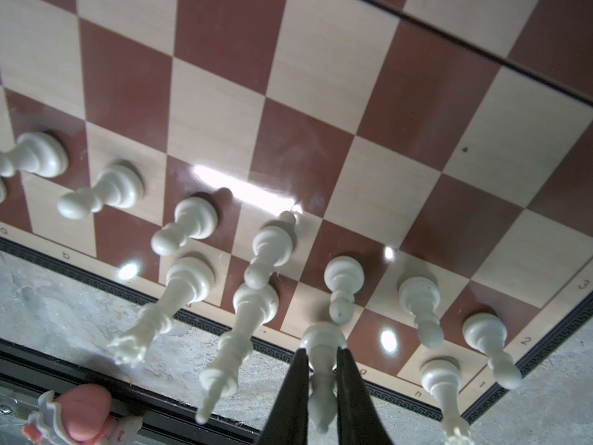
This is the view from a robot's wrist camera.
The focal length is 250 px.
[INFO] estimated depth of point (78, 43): 0.087 m
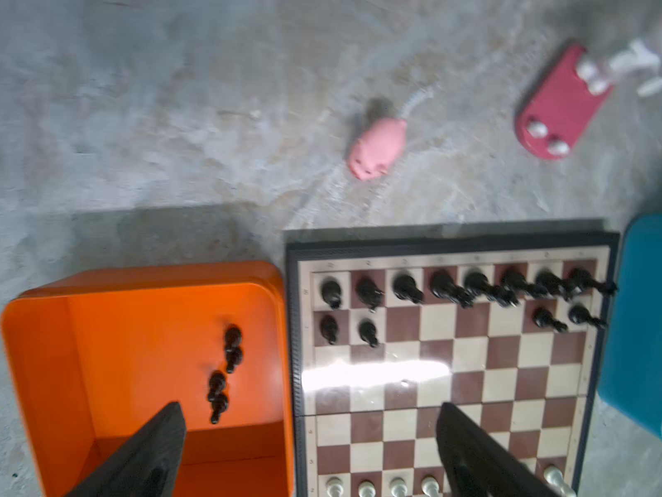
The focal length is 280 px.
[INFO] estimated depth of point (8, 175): 0.200 m
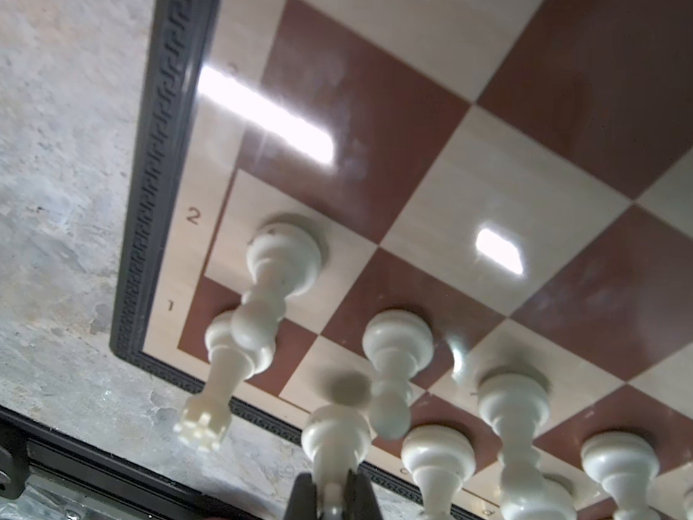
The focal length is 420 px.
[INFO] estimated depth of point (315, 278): 0.088 m
